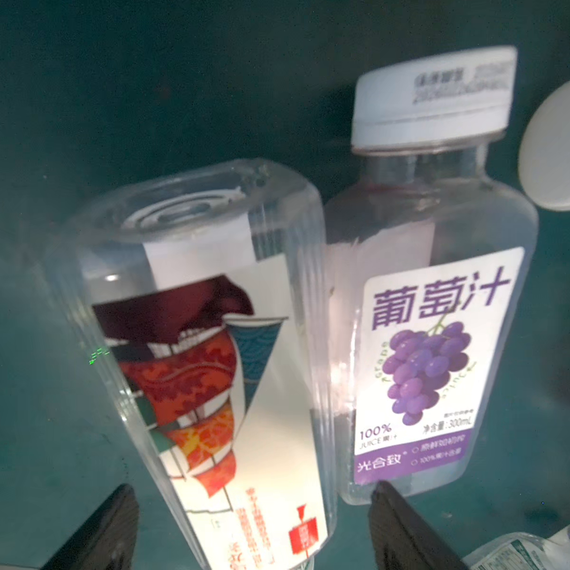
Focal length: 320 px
Tell me how far into the scene the purple grape label near (434, 311) sits, measured from the camera.
1: 21 cm
2: 10 cm
3: 5 cm
Answer: 2
Width of the grape bottle near (431, 232) please.
1: 10 cm
2: 27 cm
3: 6 cm
4: 17 cm
Answer: 3
What is the real-world size of the grape bottle near (431, 232) at its longest?
1: 9 cm
2: 16 cm
3: 5 cm
4: 3 cm
Answer: 2
